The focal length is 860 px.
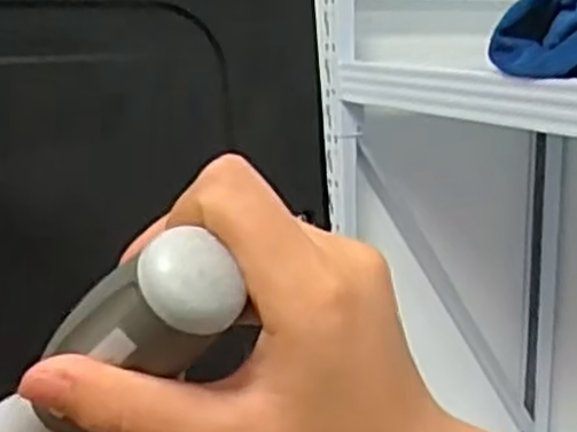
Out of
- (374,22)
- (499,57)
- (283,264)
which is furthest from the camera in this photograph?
(374,22)

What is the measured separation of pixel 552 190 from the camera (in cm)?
141.8

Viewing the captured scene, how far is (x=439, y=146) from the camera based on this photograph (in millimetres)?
1453

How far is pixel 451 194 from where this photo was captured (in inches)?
57.93

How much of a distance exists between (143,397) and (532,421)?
1407 millimetres

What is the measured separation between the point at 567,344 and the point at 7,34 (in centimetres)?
129.1

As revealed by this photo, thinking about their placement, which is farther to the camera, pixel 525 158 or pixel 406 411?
pixel 525 158

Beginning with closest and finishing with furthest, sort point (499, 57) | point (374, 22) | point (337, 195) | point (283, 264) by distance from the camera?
point (283, 264) < point (499, 57) < point (337, 195) < point (374, 22)

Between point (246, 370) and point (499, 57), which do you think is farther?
point (499, 57)

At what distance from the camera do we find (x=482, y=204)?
1.465 m

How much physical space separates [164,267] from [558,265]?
53.03 inches

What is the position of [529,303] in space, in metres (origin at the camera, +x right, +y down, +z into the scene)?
(0.425, 0.154, 1.474)

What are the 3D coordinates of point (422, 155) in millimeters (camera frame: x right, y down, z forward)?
(231, -105, 1462)

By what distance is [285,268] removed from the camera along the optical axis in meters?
0.203

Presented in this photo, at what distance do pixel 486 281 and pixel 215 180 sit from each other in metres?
1.346

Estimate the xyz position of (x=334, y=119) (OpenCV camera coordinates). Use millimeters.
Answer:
(64, -133, 1190)

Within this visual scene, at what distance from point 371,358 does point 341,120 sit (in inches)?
38.96

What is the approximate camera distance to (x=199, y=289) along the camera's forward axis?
0.649 ft

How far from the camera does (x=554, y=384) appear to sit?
1485mm

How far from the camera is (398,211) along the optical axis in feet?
4.338

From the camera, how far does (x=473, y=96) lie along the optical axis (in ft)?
3.867

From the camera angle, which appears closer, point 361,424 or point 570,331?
point 361,424

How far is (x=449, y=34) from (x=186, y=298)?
48.87 inches
